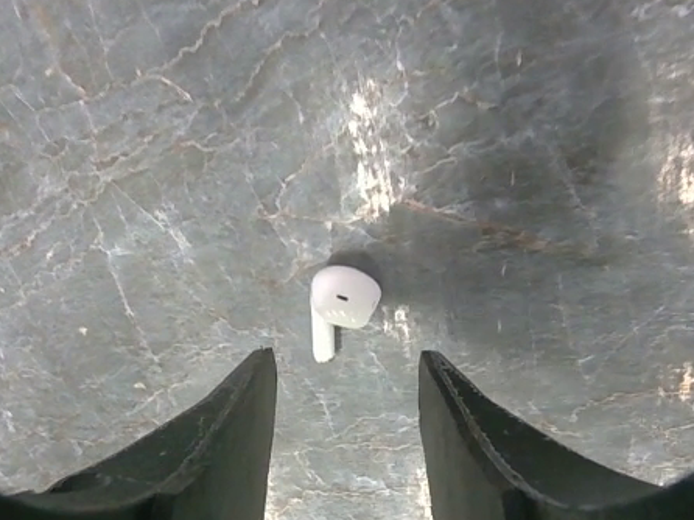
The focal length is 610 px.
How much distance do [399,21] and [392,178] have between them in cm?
3.5

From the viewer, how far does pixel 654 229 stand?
0.133 meters

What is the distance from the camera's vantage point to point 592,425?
0.508 feet

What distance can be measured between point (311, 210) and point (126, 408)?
107mm

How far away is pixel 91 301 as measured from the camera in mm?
197

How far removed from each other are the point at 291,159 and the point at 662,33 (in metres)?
0.086

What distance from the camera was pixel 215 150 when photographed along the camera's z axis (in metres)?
0.162

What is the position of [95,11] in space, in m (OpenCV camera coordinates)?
(-0.065, -0.064, 0.159)

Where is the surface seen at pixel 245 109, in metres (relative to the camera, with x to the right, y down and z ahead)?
(-0.026, -0.038, 0.155)

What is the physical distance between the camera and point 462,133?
13.9 cm

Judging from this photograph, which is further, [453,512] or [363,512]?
[363,512]

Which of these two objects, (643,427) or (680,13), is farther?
(643,427)

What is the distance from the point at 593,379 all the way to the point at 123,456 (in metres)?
0.114

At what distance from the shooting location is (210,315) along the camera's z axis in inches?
7.21

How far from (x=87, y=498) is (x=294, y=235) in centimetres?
10.6

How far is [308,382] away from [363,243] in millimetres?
49

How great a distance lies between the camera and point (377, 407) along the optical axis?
175mm

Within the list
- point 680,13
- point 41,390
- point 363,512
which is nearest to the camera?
point 680,13

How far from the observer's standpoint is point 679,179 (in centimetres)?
12.8

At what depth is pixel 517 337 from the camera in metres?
0.153

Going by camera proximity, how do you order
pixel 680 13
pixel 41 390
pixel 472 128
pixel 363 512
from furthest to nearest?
1. pixel 41 390
2. pixel 363 512
3. pixel 472 128
4. pixel 680 13

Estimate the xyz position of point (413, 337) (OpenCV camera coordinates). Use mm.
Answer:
(18, 21, 163)
